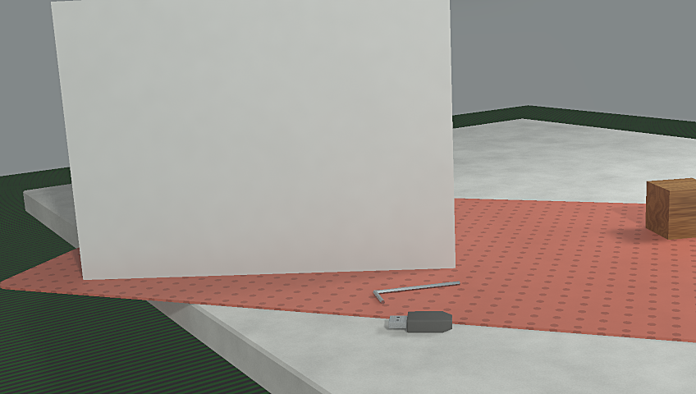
Range to the USB stick seen at x=423, y=322, in m? Return JSON.
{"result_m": 0.564}
hey which is further back, the spot at x=679, y=318 or the spot at x=112, y=193
Return JSON.
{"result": "spot at x=112, y=193"}
I want to know how far the spot at x=176, y=14 is from the camera. I need it in m. Return JSON.
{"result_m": 0.661}
